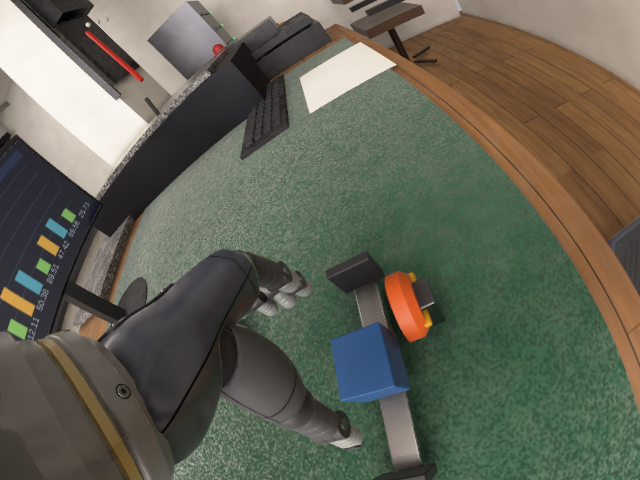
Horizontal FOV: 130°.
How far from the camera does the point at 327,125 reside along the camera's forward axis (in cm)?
64.3

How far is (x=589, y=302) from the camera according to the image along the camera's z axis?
19.2 centimetres

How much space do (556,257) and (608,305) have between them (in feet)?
0.281

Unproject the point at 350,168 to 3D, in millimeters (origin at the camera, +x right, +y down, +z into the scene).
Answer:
(56, -132, 508)

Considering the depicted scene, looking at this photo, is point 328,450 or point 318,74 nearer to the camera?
point 328,450

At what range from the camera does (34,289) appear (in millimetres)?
486

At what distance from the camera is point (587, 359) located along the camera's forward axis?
0.551 feet

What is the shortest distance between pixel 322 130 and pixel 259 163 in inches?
7.88

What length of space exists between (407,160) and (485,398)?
36.6 cm

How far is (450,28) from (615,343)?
3.202 meters

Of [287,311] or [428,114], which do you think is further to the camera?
[428,114]

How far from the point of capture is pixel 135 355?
6.0 cm

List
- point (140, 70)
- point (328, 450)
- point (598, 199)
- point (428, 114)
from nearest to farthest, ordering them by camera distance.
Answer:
1. point (328, 450)
2. point (428, 114)
3. point (598, 199)
4. point (140, 70)

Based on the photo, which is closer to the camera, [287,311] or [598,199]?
[287,311]

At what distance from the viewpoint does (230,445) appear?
0.331 meters

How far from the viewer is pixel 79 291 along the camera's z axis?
626 mm

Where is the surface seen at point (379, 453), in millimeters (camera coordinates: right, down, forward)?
(64, 229, 237)

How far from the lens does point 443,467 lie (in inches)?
7.69

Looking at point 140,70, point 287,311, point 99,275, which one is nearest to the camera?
point 287,311

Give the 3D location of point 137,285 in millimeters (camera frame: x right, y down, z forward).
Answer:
(-619, 154, 810)

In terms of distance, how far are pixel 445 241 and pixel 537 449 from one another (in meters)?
0.266

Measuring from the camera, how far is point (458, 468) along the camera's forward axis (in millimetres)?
187

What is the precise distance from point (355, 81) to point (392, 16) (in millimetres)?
1574
